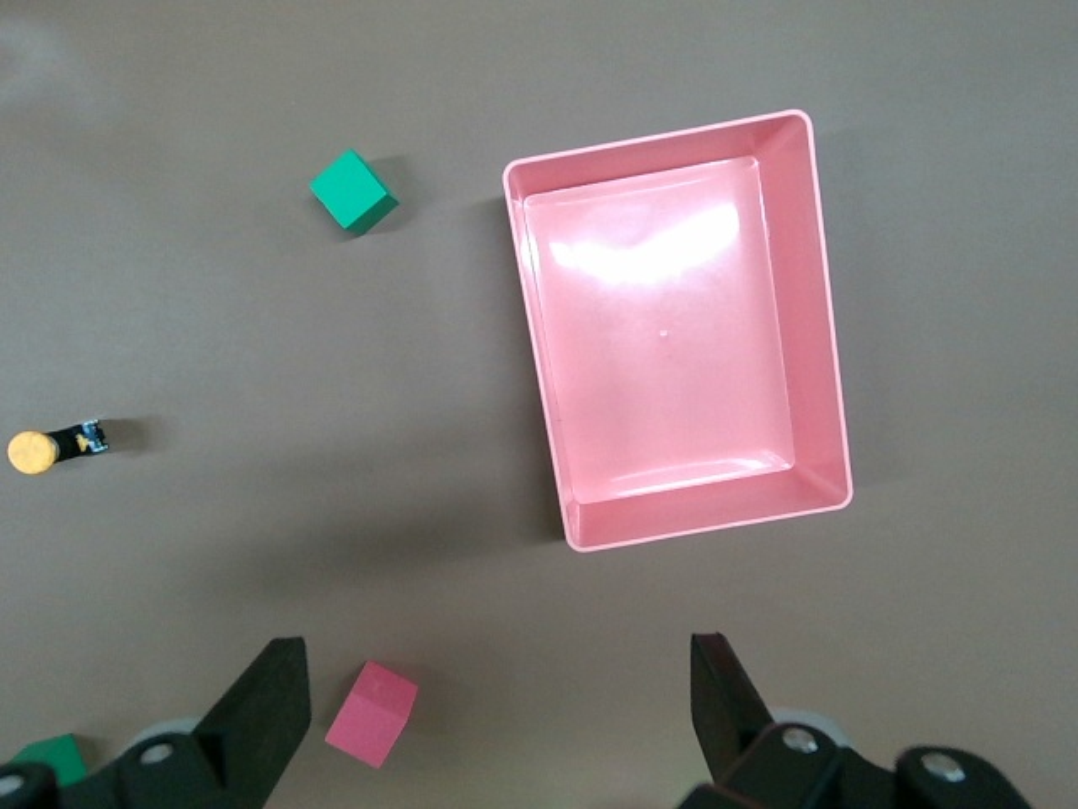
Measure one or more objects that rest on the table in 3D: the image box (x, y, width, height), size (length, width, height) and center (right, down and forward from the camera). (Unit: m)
- green cube: [310, 150, 88, 84], [0.054, 0.052, 0.047], [-0.161, -0.186, 0.581] m
- pink plastic bin: [504, 111, 348, 440], [0.329, 0.254, 0.076], [0.121, -0.060, 0.578] m

